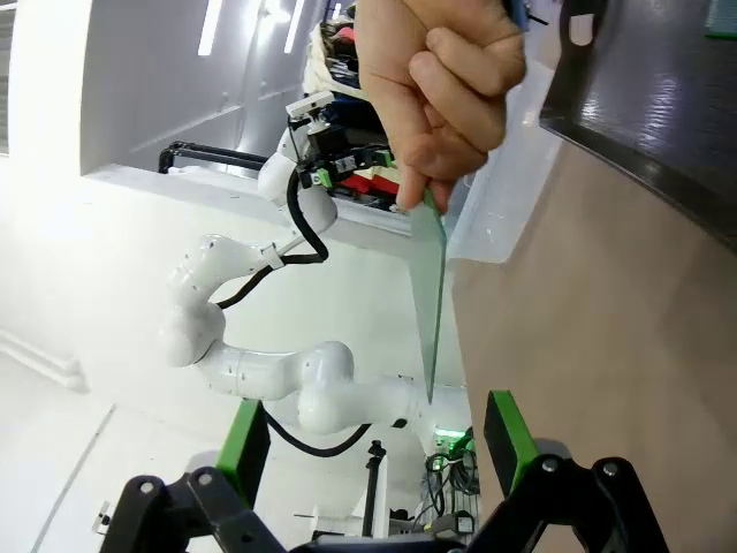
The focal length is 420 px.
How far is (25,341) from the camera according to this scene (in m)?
2.55

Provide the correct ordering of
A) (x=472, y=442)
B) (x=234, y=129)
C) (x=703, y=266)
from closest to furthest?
1. (x=703, y=266)
2. (x=472, y=442)
3. (x=234, y=129)

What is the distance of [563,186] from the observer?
47.3cm

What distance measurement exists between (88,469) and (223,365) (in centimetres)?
252.9

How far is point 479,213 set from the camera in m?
0.54

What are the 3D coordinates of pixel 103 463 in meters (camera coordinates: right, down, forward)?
(-1.955, 1.307, 2.401)

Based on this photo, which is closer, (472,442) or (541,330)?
(541,330)

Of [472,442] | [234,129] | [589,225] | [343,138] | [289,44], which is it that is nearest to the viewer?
[589,225]

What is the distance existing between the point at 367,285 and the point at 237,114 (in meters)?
2.95

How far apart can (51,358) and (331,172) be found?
327.2 centimetres

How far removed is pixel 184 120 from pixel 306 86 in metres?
1.62

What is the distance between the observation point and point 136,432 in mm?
2729

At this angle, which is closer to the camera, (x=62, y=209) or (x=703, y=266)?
(x=703, y=266)

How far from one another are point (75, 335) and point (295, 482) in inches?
75.24

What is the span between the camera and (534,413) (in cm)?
41.4

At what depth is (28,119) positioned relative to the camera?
5.247ft

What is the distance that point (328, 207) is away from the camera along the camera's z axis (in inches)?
32.41

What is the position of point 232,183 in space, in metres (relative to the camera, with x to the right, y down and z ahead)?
(-0.732, -0.541, 2.085)

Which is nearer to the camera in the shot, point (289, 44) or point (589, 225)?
point (589, 225)

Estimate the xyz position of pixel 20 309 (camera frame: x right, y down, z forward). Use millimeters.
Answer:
(-2691, 184, 2375)

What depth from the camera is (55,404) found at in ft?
8.51

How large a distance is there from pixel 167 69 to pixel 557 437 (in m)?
2.97

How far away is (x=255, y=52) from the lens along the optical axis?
12.357 ft
